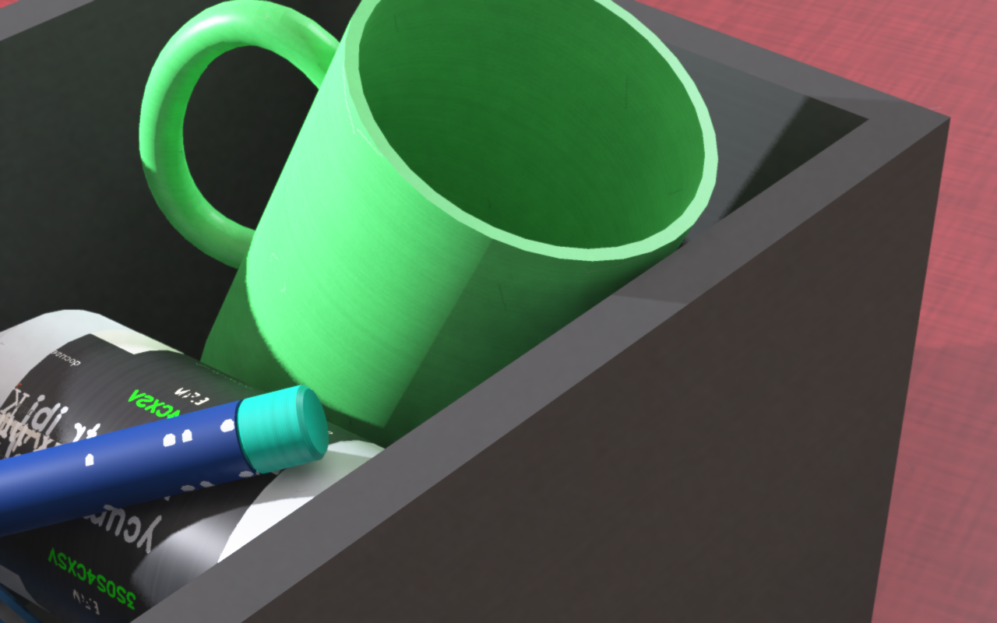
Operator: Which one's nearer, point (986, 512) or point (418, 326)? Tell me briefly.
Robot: Looks like point (418, 326).
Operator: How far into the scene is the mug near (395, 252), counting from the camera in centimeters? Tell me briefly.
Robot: That's 44.7 cm.
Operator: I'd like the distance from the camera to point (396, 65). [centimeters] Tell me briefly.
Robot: That's 49.9 cm.
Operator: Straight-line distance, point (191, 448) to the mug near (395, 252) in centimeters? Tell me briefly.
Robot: ~5.7 cm
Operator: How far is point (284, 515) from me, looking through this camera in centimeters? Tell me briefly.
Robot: 42.6 cm from the camera.
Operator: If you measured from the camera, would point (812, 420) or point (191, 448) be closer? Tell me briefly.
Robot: That's point (191, 448).
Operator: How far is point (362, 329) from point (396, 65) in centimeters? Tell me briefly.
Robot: My estimate is 6.8 cm.
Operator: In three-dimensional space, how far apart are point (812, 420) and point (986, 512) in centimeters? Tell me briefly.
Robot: They're about 17.1 cm apart.
